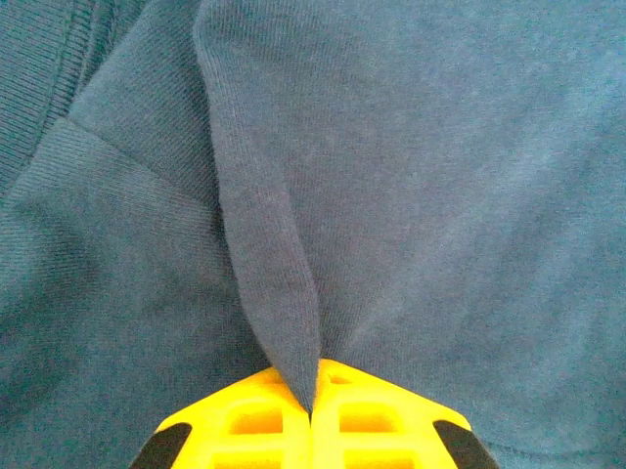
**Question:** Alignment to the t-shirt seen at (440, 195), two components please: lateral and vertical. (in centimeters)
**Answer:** Right by 3.2 cm, up by 3.9 cm

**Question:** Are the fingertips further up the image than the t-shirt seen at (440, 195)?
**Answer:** No

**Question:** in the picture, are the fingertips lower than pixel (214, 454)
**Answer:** No

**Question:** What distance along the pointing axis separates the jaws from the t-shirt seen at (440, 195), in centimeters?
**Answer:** Approximately 2.2 cm

